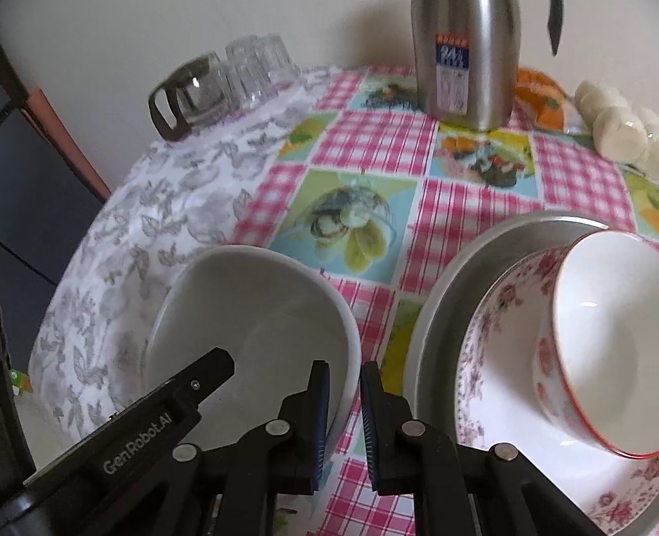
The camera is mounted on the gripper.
estimated depth of the spot at (347, 208):
27 cm.
measured depth of the spot at (360, 488):
15 cm.
farther from lens, the spot at (404, 466) or the spot at (254, 340):
The spot at (254, 340).
depth of the spot at (372, 285):
23 cm.
farther one between the spot at (410, 159) and the spot at (248, 422):
The spot at (410, 159).
the spot at (410, 159) to the spot at (347, 208) dist:
9 cm.
the spot at (360, 488) distance from the spot at (404, 466):
12 cm.
dist the spot at (248, 422) to the spot at (254, 340):
5 cm.
